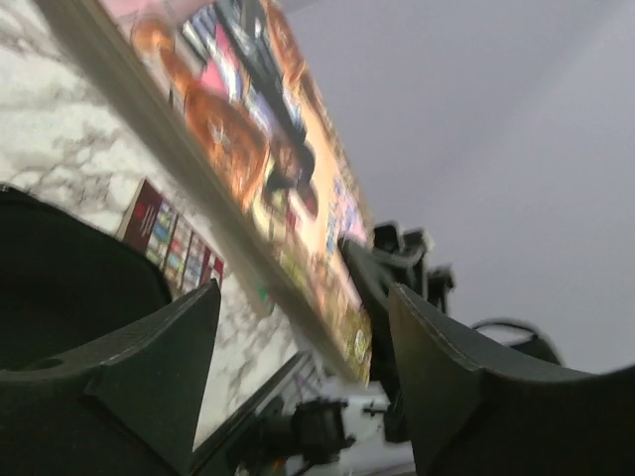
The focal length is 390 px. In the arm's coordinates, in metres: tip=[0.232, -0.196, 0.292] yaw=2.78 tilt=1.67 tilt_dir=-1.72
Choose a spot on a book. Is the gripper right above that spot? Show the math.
Book: pixel (210, 78)
Going straight down, the gripper lands at: (303, 292)
Gap right in the image ≈ -0.078 m
Gap up in the image ≈ 0.019 m
Image right, in the arm's axes = (cos(yaw), sin(yaw)) = (cos(2.78), sin(2.78)) = (-0.935, 0.354)
Image up, in the arm's axes = (-sin(yaw), cos(yaw)) = (-0.354, -0.935)
Move = gap right × image right + gap up × image up = -0.078 × (-0.935, 0.354) + 0.019 × (-0.354, -0.935) = (0.066, -0.045) m
New position = tip + move = (0.232, -0.196) + (0.066, -0.045) = (0.298, -0.241) m
Distance to move = √(0.066² + (-0.045)²) = 0.080 m
Lined up (within 0.02 m)? 0.080 ≥ 0.02, so no
